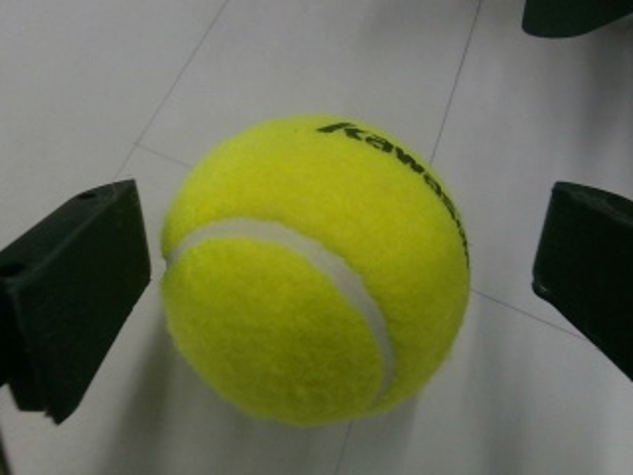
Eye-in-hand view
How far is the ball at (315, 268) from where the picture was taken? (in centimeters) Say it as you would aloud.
Seven centimetres.
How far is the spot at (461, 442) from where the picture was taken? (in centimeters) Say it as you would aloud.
Thirteen centimetres.
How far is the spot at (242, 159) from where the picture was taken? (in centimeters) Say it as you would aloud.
Eight centimetres.
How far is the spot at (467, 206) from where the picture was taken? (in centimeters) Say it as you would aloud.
Fifteen centimetres.
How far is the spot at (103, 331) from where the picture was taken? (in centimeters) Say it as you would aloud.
Seven centimetres.
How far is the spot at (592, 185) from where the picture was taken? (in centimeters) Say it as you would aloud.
Seventeen centimetres.
